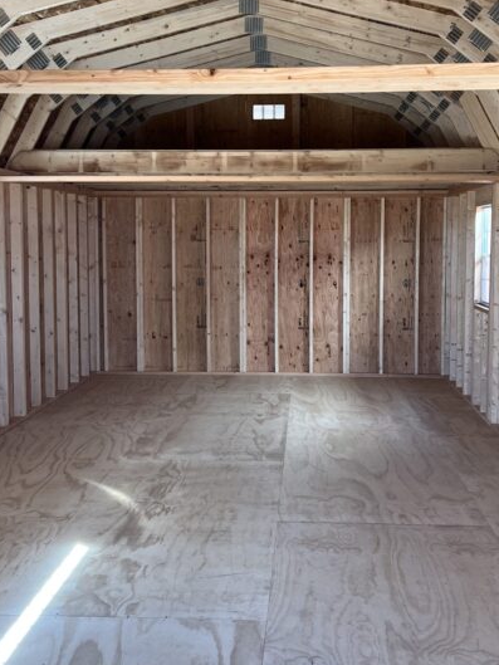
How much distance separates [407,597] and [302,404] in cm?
441

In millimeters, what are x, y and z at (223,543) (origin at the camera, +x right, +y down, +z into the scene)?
(-158, 1286, 4362)

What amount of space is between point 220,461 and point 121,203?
4.95 meters

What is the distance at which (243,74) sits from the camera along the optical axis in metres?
2.80

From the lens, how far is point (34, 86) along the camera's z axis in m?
2.99

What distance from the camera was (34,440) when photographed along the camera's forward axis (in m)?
6.65

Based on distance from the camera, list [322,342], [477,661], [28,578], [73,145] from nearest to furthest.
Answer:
[477,661] < [28,578] < [73,145] < [322,342]

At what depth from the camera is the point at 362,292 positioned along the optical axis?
953 centimetres

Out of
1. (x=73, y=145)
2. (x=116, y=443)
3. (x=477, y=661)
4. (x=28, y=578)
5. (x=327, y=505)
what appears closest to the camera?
(x=477, y=661)

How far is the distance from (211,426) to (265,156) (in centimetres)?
283

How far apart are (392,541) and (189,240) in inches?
242

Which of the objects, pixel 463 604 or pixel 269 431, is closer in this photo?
pixel 463 604

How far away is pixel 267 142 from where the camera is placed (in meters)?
9.49

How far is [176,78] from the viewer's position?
9.34 ft

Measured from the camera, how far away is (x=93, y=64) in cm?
648

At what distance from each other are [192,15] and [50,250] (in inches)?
131

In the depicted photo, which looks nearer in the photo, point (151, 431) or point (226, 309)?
point (151, 431)

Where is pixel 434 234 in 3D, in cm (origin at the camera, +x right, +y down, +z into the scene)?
(252, -134, 938)

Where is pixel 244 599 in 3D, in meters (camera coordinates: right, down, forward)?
(-0.02, 1.37, 3.68)

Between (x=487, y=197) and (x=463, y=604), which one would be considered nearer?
(x=463, y=604)

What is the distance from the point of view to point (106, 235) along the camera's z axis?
9769 millimetres

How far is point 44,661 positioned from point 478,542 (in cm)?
257

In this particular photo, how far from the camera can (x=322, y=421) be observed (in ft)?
23.8
